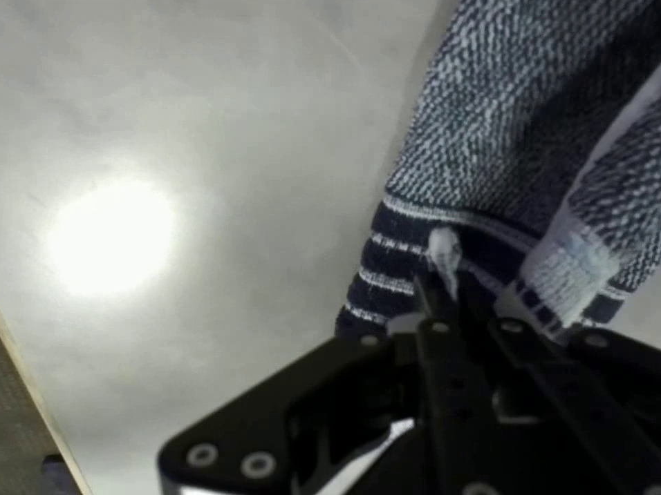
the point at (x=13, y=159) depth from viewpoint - 9.6 inches.
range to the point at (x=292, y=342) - 11.6 inches.
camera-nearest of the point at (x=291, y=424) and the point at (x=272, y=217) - The point at (x=291, y=424).
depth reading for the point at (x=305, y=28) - 7.9 inches.
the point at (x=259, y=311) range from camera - 11.1 inches.
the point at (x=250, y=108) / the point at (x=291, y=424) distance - 6.3 inches.
